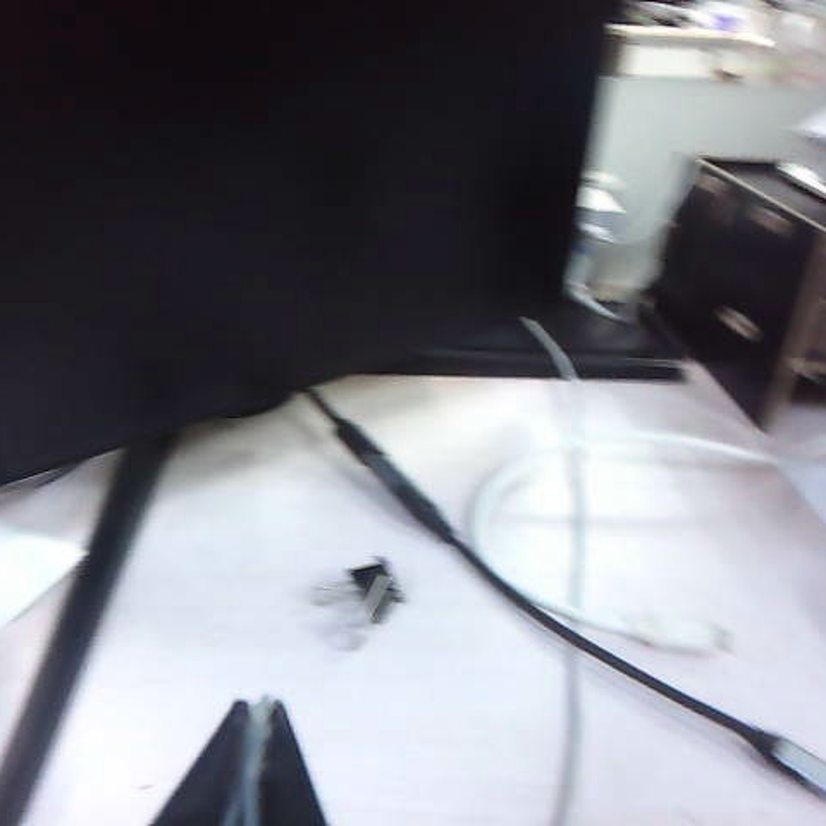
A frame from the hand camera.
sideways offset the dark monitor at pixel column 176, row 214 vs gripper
Left 56 millimeters.

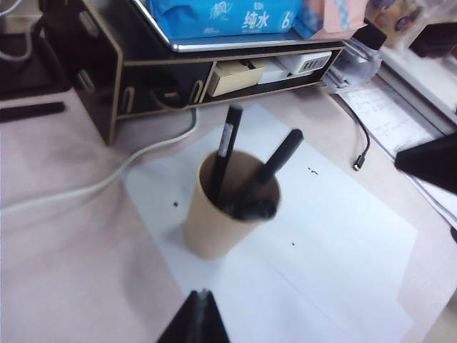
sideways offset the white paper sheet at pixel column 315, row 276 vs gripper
Right 94 millimeters.

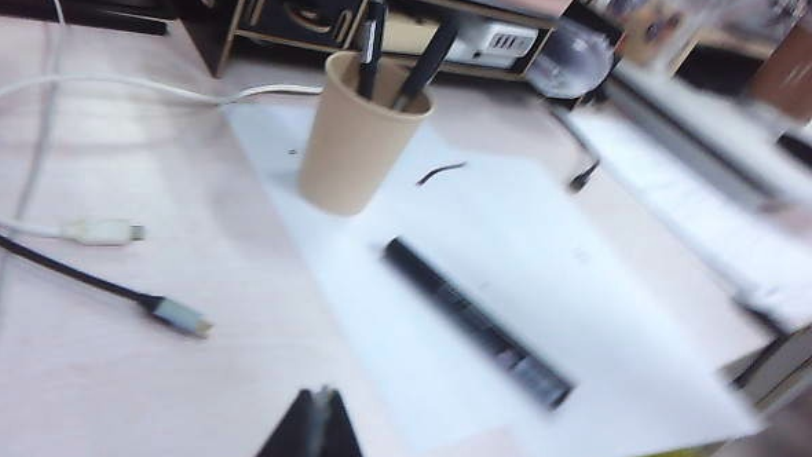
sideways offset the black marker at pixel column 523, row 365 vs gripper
Right 89 millimeters.

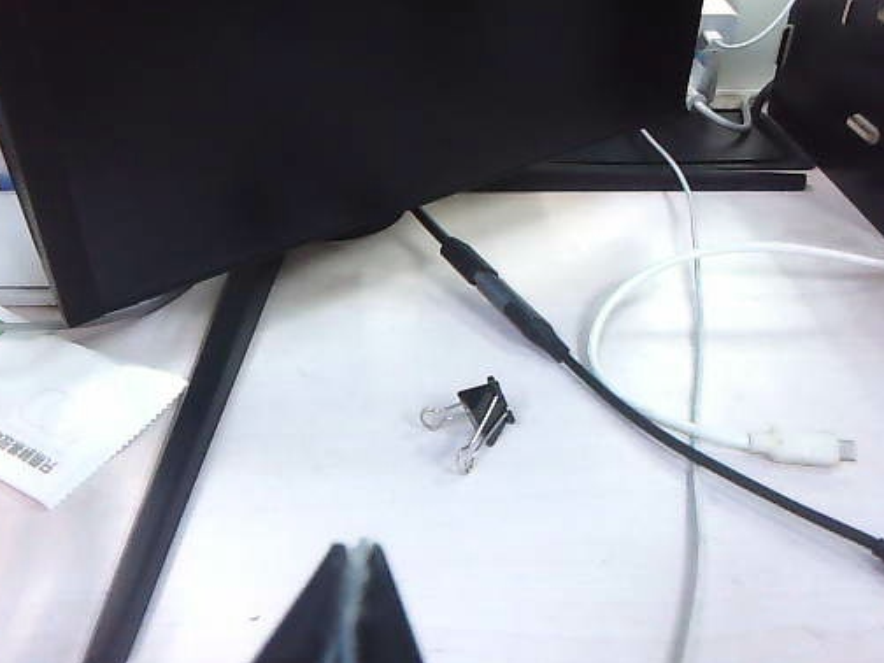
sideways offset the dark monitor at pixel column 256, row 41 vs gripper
Left 60 millimeters.

